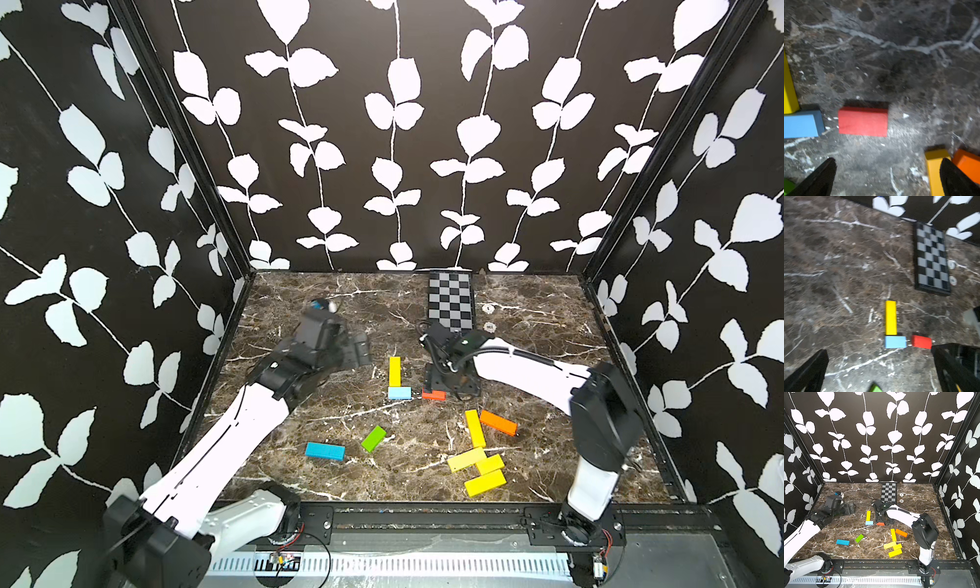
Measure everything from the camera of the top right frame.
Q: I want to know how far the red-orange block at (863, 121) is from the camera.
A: 0.135 metres
